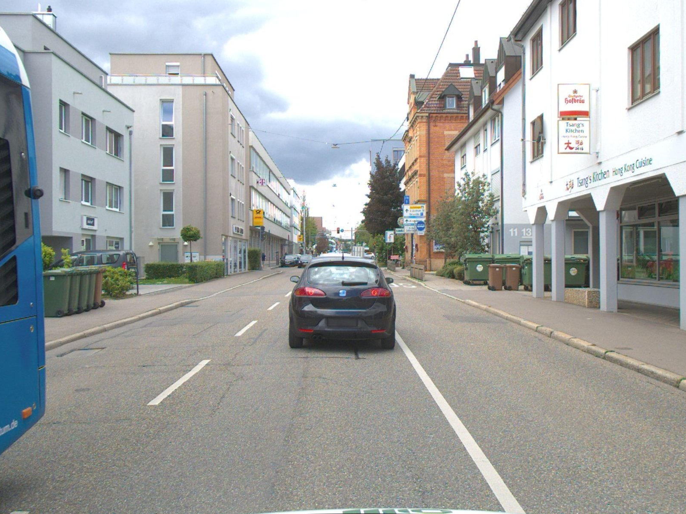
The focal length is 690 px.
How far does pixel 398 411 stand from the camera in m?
6.75

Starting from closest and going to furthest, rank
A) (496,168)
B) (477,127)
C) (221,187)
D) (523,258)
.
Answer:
1. (523,258)
2. (496,168)
3. (477,127)
4. (221,187)

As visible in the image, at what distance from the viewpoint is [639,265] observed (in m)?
23.6

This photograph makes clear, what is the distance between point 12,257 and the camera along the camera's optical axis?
4412 millimetres

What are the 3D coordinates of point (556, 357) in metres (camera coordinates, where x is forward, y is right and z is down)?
(10.46, 3.24, 1.47)

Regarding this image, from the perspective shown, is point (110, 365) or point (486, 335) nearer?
point (110, 365)

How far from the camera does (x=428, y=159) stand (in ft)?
174

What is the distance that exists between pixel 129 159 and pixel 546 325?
30636 millimetres

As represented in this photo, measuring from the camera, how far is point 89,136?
112 feet

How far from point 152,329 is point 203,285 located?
17984 mm

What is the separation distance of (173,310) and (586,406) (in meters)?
15.5

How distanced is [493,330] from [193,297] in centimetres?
1438

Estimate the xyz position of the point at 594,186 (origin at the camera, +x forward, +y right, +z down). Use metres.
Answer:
(17.76, 6.51, -1.76)

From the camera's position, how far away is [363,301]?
34.5 ft

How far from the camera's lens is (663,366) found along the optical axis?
8.96 metres

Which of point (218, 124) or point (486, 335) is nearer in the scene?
point (486, 335)

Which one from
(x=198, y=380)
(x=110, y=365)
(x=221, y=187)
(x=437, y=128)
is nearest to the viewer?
(x=198, y=380)

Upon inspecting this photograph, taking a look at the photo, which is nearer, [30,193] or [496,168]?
[30,193]

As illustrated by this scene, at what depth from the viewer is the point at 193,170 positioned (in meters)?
44.7

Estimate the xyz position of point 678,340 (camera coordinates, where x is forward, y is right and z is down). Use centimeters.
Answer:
(1148, 562, 133)

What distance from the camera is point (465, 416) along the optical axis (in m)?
6.66

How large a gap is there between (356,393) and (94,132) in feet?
98.9

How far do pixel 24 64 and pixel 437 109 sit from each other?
50.2 metres
